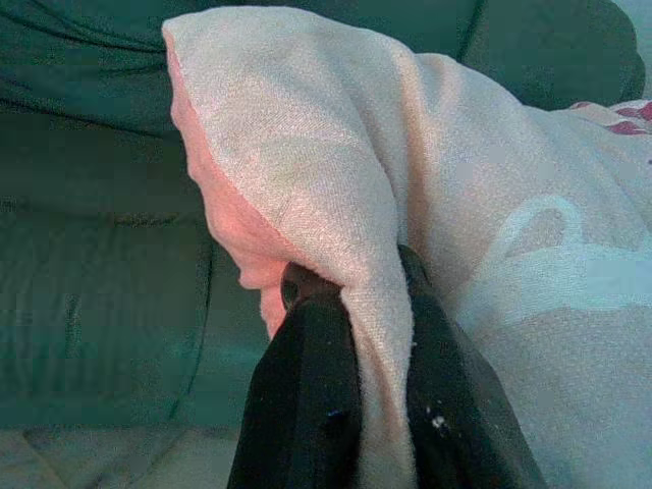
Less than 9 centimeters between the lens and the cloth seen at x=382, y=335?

yes

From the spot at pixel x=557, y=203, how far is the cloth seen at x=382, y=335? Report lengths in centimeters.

6.5 centimeters

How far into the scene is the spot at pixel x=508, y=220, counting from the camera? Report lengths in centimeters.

9.7 centimeters

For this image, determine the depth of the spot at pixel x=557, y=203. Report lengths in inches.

3.9 inches

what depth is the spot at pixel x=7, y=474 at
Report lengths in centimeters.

63.3 centimeters

